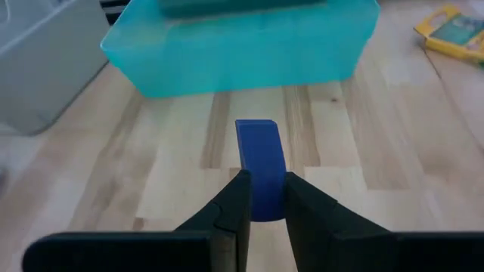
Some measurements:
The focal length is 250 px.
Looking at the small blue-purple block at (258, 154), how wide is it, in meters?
0.017 m
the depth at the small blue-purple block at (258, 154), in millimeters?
112 mm
